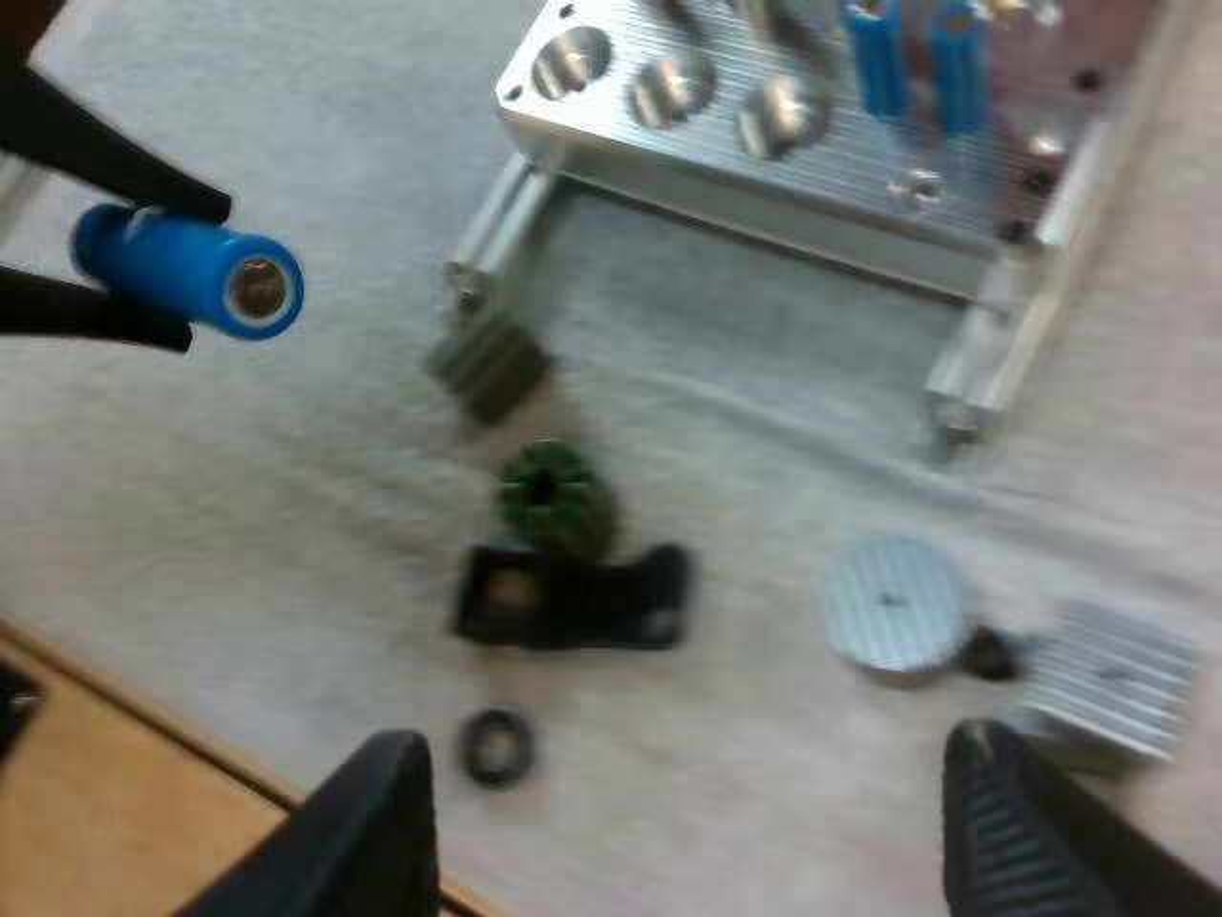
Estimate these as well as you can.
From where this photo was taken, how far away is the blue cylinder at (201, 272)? 19.4 cm
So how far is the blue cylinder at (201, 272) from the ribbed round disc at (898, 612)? 27.3 cm
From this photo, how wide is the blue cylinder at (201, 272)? 1.6 cm
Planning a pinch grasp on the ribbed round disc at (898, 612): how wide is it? 5.0 cm
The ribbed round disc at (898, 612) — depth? 39.7 cm
